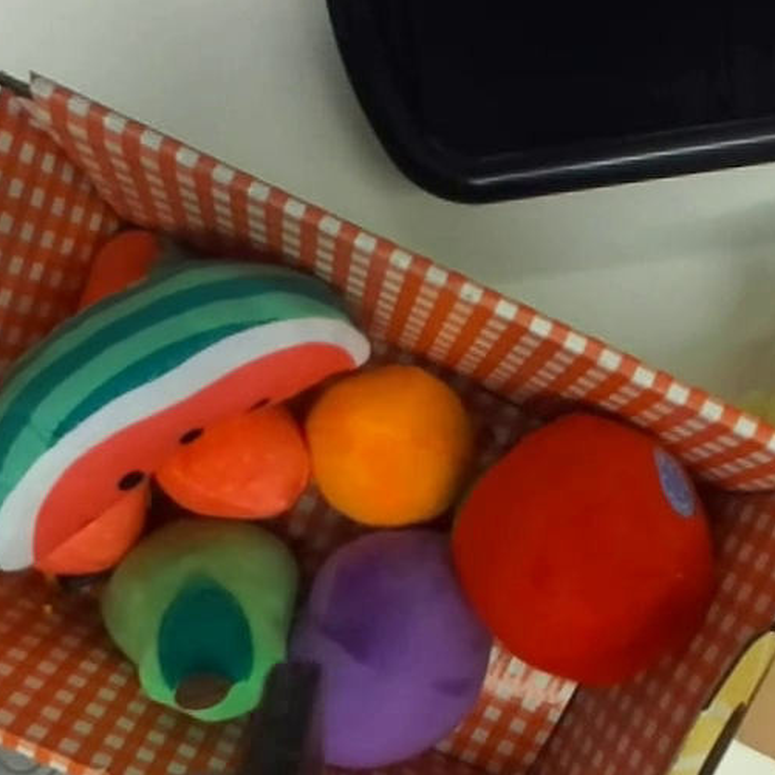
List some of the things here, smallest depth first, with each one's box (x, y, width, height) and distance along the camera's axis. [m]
- red plush toy: [452, 415, 263, 270]; 0.325 m
- green avocado plush: [101, 518, 198, 203]; 0.347 m
- purple plush toy: [291, 531, 201, 238]; 0.356 m
- orange plush toy: [155, 405, 156, 115]; 0.363 m
- orange plush toy: [305, 365, 168, 162]; 0.367 m

